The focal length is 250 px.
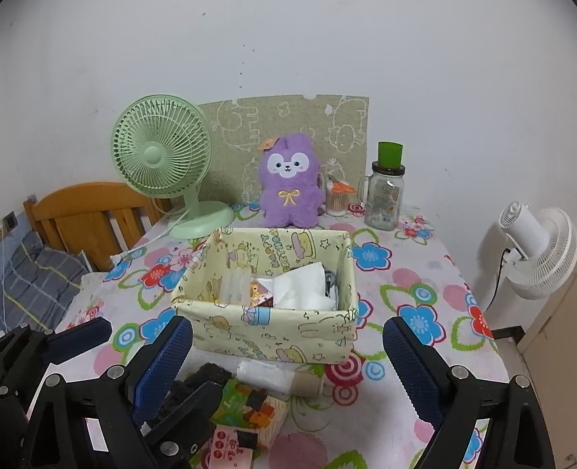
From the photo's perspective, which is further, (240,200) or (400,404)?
(240,200)

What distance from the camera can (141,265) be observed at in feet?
1.507

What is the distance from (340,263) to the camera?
0.343 metres

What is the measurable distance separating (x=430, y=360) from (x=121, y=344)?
1.285 feet

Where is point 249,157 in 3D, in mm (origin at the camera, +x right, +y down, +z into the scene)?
(-99, -198, 623)

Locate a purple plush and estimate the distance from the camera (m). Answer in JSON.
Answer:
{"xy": [289, 182], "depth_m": 0.523}

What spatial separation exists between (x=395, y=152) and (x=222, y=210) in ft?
1.378

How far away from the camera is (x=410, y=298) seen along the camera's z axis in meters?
0.350

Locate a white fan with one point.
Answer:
[537, 247]

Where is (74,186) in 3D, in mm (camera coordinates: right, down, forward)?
(-788, -192, 670)

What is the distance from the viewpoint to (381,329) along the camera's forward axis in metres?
0.308

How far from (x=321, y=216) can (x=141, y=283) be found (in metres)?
0.421

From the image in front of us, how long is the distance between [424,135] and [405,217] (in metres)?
0.221

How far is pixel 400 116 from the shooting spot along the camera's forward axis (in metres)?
0.524

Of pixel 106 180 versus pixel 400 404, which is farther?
pixel 106 180

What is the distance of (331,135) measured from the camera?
573mm

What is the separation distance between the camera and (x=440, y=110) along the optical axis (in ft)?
1.619

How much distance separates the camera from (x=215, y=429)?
186mm

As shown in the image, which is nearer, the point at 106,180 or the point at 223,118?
the point at 223,118

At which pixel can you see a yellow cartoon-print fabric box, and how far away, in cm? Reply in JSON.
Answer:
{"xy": [272, 329], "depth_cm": 23.3}
